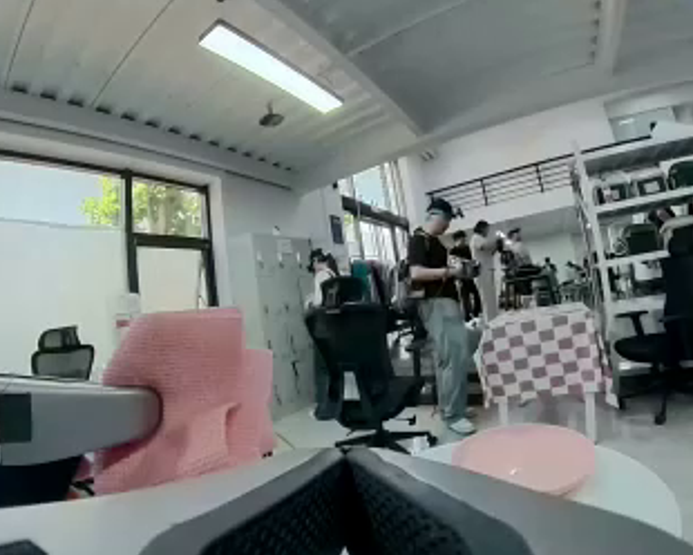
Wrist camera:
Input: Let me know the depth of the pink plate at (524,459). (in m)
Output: 0.530
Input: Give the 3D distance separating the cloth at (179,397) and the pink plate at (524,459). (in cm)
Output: 61.4
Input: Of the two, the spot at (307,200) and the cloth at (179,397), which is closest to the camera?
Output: cloth at (179,397)
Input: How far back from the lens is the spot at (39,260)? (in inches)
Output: 90.8
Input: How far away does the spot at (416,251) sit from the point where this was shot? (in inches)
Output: 93.0
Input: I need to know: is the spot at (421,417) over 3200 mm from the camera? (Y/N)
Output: N
